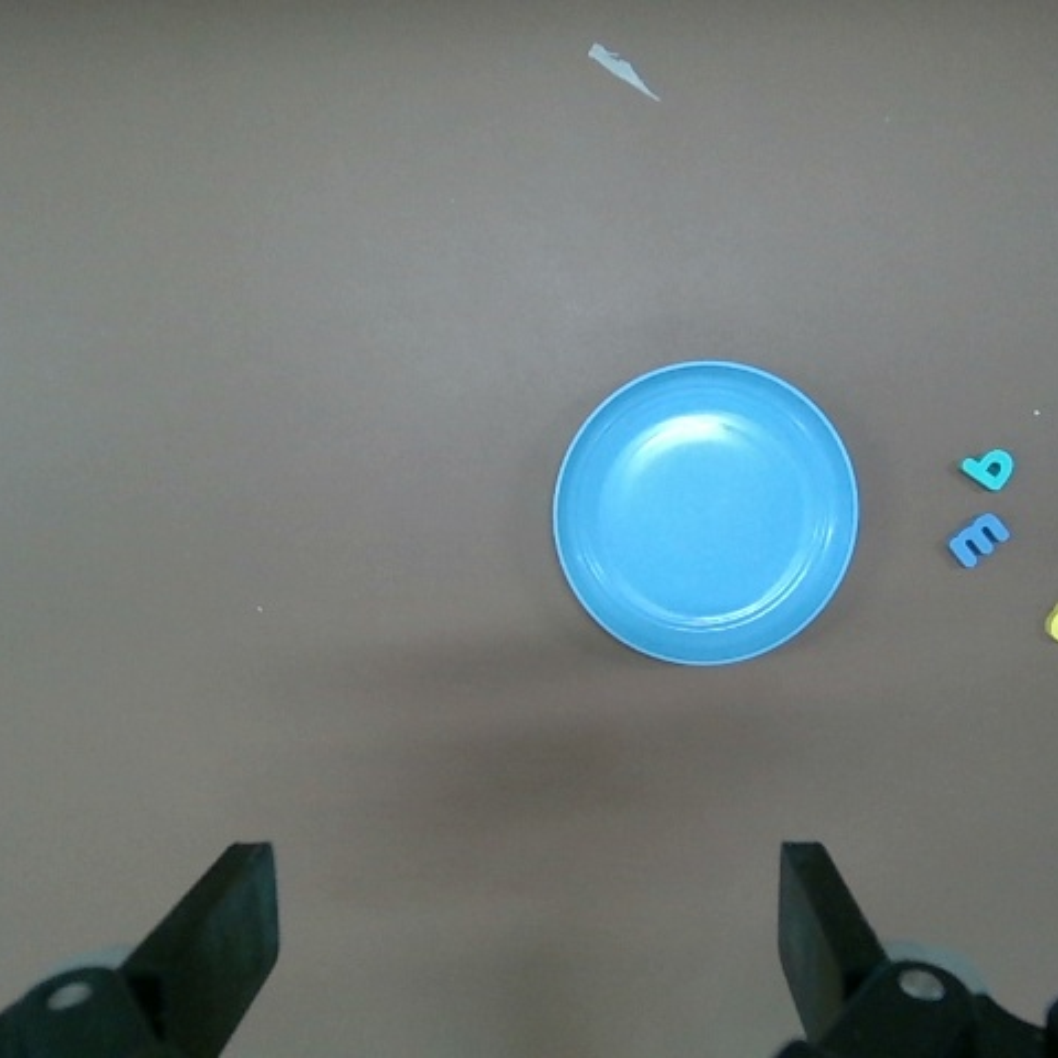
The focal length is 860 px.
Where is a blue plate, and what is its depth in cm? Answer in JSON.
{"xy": [706, 483], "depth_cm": 56.7}
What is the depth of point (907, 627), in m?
0.586
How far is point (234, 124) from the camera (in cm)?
54.5
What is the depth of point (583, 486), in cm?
55.7
